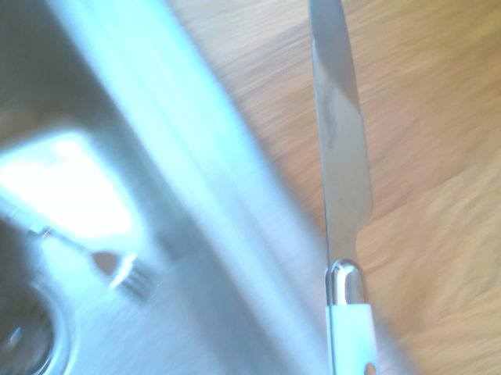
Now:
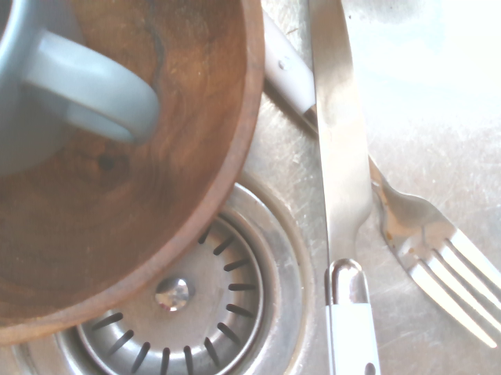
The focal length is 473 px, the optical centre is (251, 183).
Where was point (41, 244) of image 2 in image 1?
out of view
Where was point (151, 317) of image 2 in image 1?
out of view
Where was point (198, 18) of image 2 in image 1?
out of view
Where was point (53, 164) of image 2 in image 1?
out of view
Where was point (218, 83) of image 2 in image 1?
out of view
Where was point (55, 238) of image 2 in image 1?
out of view
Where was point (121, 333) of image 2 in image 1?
out of view
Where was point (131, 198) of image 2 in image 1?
out of view
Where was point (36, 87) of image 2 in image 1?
out of view
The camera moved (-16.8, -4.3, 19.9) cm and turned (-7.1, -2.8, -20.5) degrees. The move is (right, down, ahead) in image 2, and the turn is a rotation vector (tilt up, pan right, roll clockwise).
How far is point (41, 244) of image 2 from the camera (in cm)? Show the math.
Match in image 1: out of view, so can't triangulate
Depth ≈ 17.2 cm
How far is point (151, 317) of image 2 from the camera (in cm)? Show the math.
Match in image 1: out of view, so can't triangulate
Depth ≈ 20.6 cm
